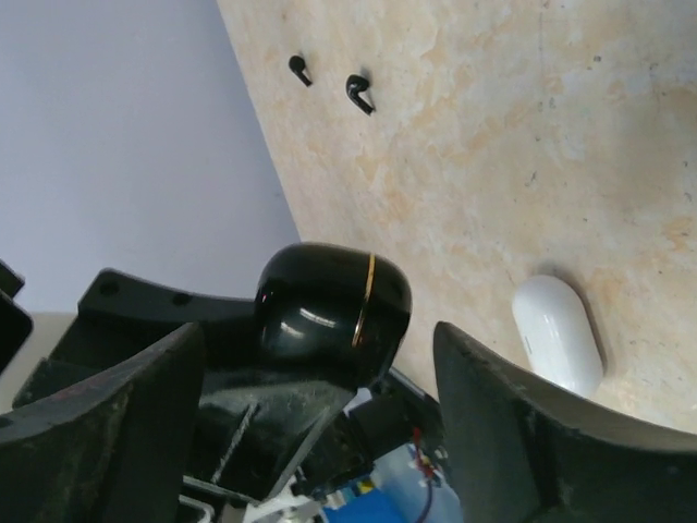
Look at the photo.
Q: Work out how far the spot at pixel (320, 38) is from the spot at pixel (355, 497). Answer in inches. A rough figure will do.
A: 32
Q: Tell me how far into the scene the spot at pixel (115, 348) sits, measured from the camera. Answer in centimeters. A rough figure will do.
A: 19
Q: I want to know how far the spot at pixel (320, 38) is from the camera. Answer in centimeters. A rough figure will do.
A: 39
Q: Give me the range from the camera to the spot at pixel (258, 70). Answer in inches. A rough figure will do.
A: 23
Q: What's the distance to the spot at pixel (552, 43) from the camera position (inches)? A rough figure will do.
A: 8
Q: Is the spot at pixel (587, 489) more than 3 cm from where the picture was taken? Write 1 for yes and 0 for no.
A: 1
